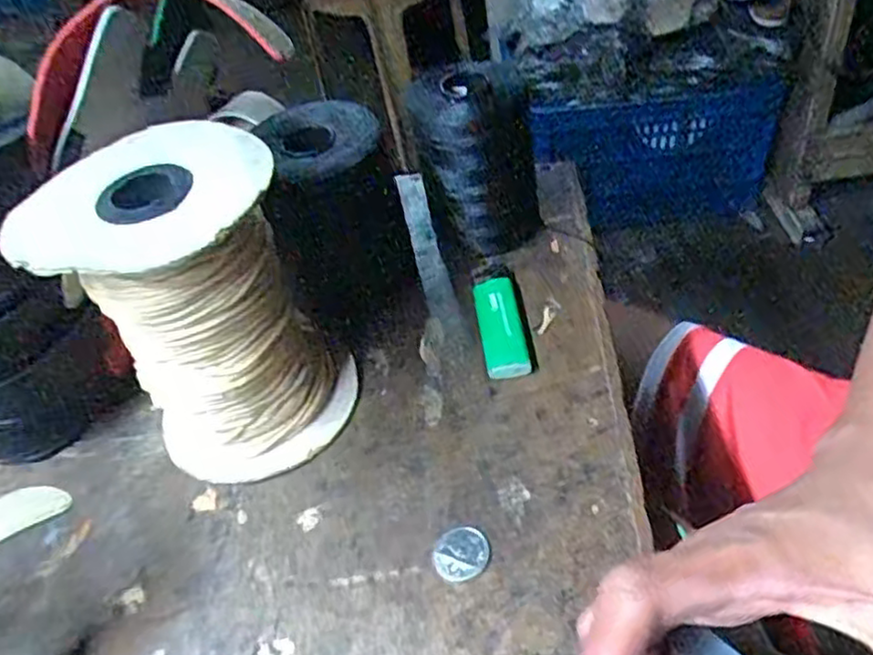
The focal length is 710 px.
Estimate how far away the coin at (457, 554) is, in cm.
31.6
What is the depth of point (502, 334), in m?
0.40
